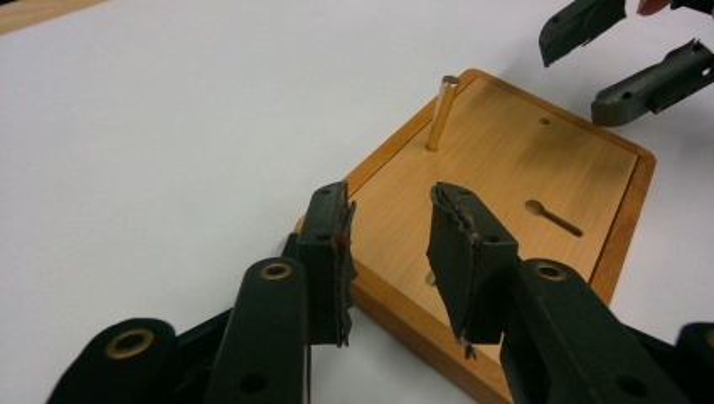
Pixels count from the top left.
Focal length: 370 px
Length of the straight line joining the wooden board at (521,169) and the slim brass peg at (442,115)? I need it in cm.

5.3 cm

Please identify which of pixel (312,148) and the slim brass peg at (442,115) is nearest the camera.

the slim brass peg at (442,115)

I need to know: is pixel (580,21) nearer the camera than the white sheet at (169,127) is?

yes

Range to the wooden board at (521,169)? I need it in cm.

18.8 cm

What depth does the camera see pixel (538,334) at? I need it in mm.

62 mm

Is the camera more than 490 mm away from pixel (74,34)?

no

